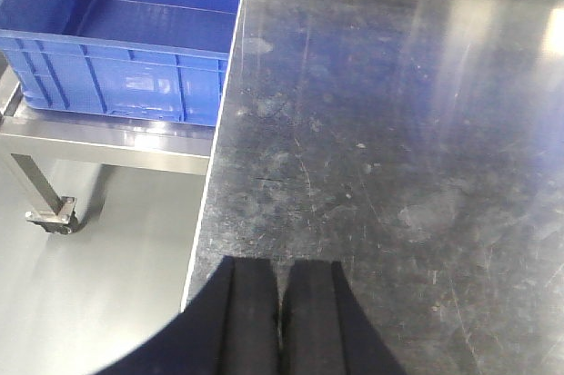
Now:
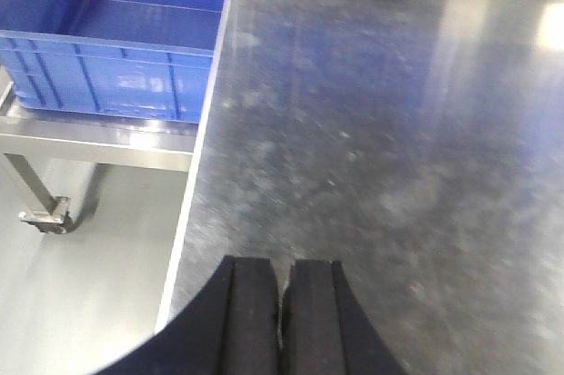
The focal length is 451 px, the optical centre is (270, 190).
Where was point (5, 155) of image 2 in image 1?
[12, 155]
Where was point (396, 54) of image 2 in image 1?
[412, 61]
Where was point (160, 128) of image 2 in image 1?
[167, 130]
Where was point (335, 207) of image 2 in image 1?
[351, 221]
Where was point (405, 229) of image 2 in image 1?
[424, 245]
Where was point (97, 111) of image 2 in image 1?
[104, 112]
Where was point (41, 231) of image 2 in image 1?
[47, 231]
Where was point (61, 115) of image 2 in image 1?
[68, 116]
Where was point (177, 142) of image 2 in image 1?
[184, 144]
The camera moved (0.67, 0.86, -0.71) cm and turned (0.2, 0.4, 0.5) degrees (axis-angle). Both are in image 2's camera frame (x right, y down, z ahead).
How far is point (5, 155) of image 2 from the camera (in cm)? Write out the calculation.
Same point in image 1: (12, 155)
Lens distortion: small
Without the rotation = (12, 155) rotated by (-0.2, -0.4, -0.5) degrees = (8, 159)
Parallax in y = 159 − 155 = 4 px, too small to triangulate
Estimated depth ≈ 81.8 cm
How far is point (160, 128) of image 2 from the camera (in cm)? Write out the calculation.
Same point in image 1: (167, 130)
Lens distortion: small
Without the rotation = (167, 130) rotated by (-0.2, -0.4, -0.5) degrees = (163, 132)
Parallax in y = 132 − 128 = 4 px, too small to triangulate
Estimated depth ≈ 79.7 cm
